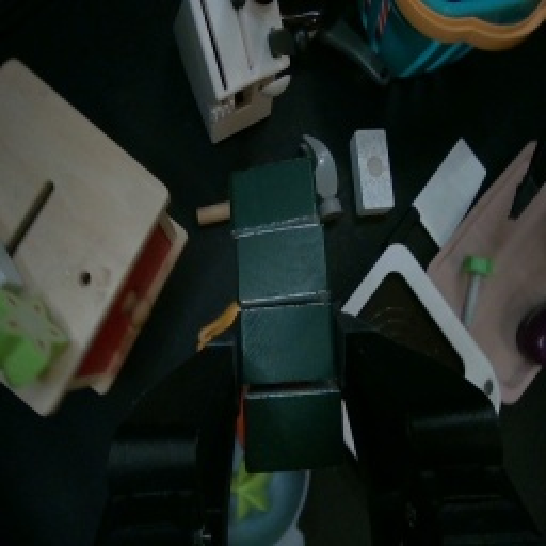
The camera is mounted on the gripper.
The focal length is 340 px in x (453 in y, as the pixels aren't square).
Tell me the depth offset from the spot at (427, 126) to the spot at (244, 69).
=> -10.6 cm
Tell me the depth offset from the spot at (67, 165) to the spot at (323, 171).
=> 11.1 cm
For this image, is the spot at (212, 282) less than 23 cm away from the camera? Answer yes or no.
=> no
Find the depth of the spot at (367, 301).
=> 32.2 cm
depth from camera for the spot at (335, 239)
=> 35.7 cm
